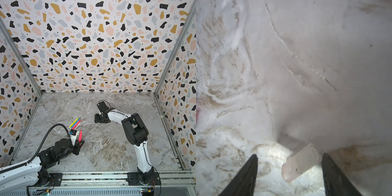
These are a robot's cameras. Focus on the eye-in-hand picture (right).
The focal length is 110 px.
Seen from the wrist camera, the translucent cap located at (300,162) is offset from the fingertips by 1.1 cm to the right.
